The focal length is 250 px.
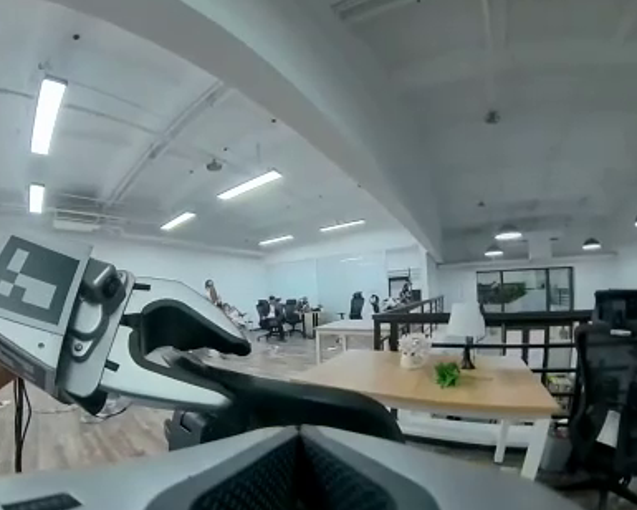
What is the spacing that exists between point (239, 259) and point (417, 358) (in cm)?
605.7

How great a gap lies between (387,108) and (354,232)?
3.578 m

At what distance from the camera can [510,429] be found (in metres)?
1.277

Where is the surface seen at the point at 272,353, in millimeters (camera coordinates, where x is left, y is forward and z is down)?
(920, 4629, 1943)

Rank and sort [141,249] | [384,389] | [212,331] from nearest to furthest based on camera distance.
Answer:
[212,331] → [384,389] → [141,249]

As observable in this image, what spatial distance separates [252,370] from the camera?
356.6 centimetres

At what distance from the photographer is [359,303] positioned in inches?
215.11

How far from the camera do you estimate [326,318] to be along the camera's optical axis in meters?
5.689

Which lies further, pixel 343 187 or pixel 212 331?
pixel 343 187

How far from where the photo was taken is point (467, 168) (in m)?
3.964

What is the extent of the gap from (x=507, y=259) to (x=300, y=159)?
5.250m

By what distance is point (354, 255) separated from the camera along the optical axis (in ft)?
19.164

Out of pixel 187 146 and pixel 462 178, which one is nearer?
pixel 187 146

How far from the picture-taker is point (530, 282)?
5.026 meters

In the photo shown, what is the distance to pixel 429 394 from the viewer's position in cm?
86.7

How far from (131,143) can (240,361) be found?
3871 mm

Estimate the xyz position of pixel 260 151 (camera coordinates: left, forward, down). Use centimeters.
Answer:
(87.0, 374.6, -161.2)

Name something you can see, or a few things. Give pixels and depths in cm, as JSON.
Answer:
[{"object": "desk", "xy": [485, 391], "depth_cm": 82.4}]
